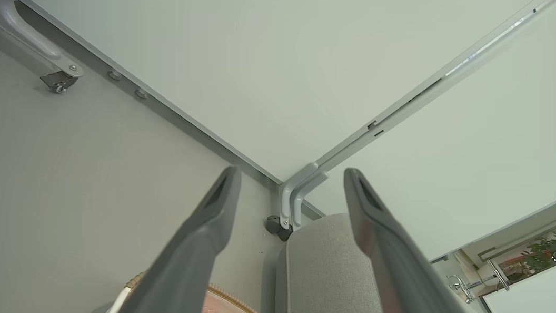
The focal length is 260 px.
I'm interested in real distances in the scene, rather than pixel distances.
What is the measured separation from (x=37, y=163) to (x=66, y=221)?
5.24 inches

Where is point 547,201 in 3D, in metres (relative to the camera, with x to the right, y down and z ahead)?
(1.273, 0.212, 1.124)

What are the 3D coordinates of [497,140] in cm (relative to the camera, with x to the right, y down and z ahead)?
(81.1, -6.0, 91.0)

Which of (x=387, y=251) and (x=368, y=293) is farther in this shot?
(x=368, y=293)

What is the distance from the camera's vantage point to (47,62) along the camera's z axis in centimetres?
58.3

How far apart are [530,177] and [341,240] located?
3.314ft

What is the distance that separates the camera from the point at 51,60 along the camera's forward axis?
0.574 metres

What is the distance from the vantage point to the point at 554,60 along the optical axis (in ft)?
2.409

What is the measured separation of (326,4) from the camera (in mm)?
647

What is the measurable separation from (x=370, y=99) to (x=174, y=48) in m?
0.595

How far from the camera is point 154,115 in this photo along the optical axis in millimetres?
822

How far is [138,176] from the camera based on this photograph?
652 millimetres

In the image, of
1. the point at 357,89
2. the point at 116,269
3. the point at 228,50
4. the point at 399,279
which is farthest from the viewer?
the point at 357,89

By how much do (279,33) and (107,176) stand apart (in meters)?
0.554

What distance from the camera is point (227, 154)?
0.979m

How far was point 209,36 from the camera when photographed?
2.244ft

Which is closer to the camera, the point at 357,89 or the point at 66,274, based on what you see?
the point at 66,274

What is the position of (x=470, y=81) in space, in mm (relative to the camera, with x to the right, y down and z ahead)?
(602, -235, 776)

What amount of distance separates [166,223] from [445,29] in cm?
89.8

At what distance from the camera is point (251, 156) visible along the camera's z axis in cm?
93.1

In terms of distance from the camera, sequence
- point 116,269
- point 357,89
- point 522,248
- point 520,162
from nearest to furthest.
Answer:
point 116,269 → point 357,89 → point 520,162 → point 522,248

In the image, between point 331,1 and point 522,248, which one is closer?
point 331,1

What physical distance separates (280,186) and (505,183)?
96.0cm
